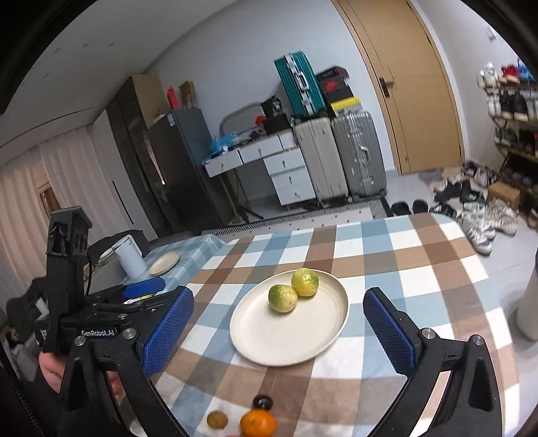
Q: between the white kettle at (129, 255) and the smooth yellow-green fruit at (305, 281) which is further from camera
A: The white kettle is further away.
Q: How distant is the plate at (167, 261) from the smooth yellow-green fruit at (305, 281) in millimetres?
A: 848 mm or so.
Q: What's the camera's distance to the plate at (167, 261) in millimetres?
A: Around 924 mm.
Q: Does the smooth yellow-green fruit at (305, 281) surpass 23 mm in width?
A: Yes.
